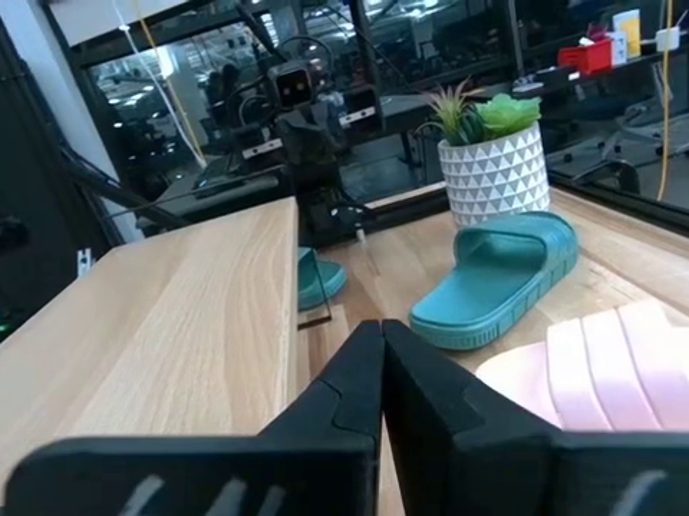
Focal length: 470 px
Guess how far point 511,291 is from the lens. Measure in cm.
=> 44.1 cm.
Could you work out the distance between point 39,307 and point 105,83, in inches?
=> 121.9 in.
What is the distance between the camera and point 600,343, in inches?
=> 12.4 in.
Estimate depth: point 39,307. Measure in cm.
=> 82.8 cm.
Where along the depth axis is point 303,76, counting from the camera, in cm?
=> 57.4 cm.
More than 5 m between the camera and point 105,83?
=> No.
